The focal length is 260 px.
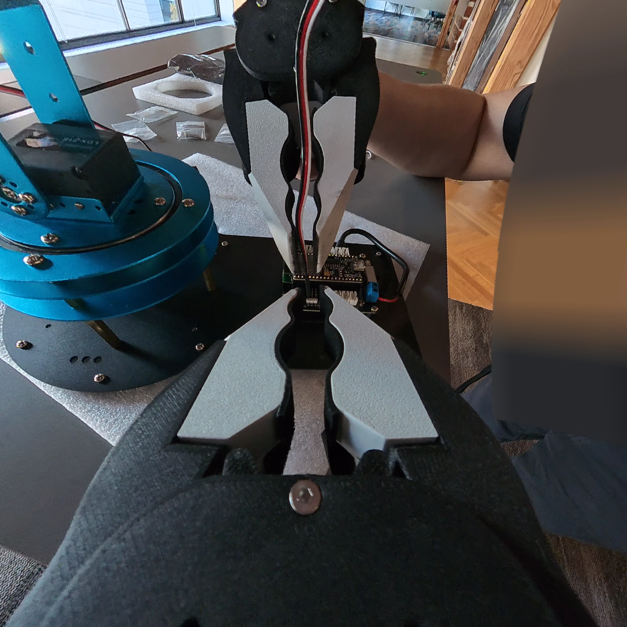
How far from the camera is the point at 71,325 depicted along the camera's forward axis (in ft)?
0.559

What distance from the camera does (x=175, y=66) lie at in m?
0.486

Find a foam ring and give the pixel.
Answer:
(180, 93)

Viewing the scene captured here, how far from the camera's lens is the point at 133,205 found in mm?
140

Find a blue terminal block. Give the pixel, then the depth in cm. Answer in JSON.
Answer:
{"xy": [372, 291], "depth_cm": 18.3}

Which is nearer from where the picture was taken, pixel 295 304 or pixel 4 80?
pixel 295 304

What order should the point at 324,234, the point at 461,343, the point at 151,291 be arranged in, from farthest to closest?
the point at 461,343
the point at 324,234
the point at 151,291

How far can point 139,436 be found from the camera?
0.065m

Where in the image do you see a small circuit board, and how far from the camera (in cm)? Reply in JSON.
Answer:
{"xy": [342, 271], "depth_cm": 18.8}

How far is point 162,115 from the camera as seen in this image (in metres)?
0.400

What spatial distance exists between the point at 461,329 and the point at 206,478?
1.760 metres

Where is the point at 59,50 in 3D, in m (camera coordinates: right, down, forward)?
(-0.110, -0.114, 0.114)

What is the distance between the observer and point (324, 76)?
151 millimetres

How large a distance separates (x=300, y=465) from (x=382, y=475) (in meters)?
0.102

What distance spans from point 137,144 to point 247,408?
0.422 metres

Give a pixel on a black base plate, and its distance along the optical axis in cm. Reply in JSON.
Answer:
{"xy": [237, 305], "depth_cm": 19.6}

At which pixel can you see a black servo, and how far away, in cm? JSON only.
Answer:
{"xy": [78, 159], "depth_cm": 11.4}

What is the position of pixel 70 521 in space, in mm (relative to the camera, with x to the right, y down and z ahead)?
(-114, 98, 123)

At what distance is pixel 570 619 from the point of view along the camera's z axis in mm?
40

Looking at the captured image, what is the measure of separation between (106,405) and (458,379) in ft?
5.014

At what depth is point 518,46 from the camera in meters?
1.910

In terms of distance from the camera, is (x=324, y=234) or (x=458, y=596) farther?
(x=324, y=234)
